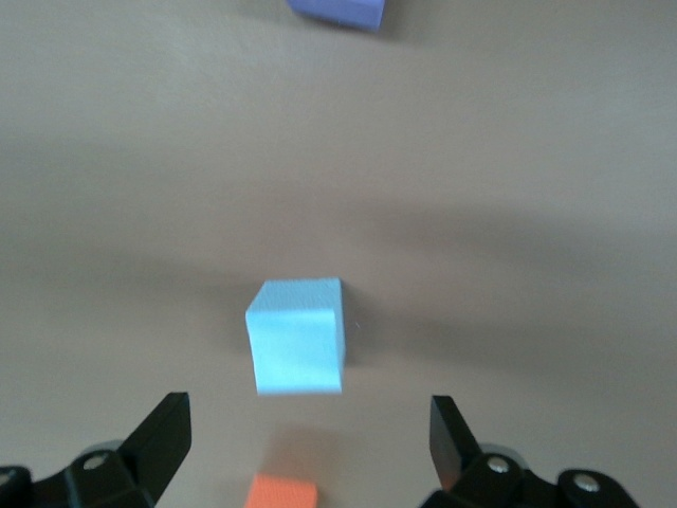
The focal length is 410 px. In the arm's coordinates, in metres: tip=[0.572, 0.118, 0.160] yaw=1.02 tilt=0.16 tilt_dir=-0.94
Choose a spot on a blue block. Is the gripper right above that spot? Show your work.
Blue block: at (298, 336)
Spot straight below the gripper: (331, 311)
Error right in the picture ≈ -0.020 m
Error up in the picture ≈ -0.015 m
Picture right, in the arm's axes = (cos(yaw), sin(yaw)) = (cos(1.02), sin(1.02)) = (0.523, 0.852)
Picture up, in the arm's axes = (-sin(yaw), cos(yaw)) = (-0.852, 0.523)
Move = error right × picture right + error up × picture up = -0.020 × (0.523, 0.852) + (-0.015) × (-0.852, 0.523) = (0.002, -0.025) m
Target = tip + move = (0.572, 0.118) + (0.002, -0.025) = (0.574, 0.093) m
Length of the move = √(0.002² + (-0.025)²) = 0.025 m
Lined up (within 0.02 m)? 0.025 ≥ 0.02, so no
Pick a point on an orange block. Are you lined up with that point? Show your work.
Orange block: at (284, 491)
Spot straight below the gripper: (331, 311)
Error right in the picture ≈ -0.052 m
Error up in the picture ≈ -0.211 m
Picture right, in the arm's axes = (cos(yaw), sin(yaw)) = (cos(1.02), sin(1.02)) = (0.523, 0.852)
Picture up, in the arm's axes = (-sin(yaw), cos(yaw)) = (-0.852, 0.523)
Move = error right × picture right + error up × picture up = -0.052 × (0.523, 0.852) + (-0.211) × (-0.852, 0.523) = (0.153, -0.155) m
Target = tip + move = (0.572, 0.118) + (0.153, -0.155) = (0.725, -0.037) m
Length of the move = √(0.153² + (-0.155)²) = 0.218 m
Lined up (within 0.02 m)? 0.218 ≥ 0.02, so no
